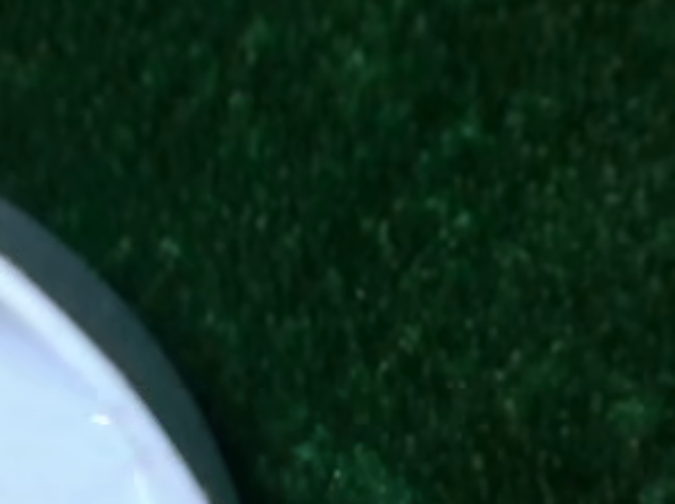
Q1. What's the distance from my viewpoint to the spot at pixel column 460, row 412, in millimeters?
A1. 152 millimeters

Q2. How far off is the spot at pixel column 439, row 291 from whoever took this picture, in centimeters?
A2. 15.0 centimeters

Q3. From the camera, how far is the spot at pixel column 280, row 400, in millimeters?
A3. 150 millimeters

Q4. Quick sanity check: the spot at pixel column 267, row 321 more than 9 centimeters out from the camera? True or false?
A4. true

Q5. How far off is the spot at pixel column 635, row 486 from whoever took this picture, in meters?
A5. 0.155 meters

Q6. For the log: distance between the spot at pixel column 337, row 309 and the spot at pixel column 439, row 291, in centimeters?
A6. 1.1 centimeters

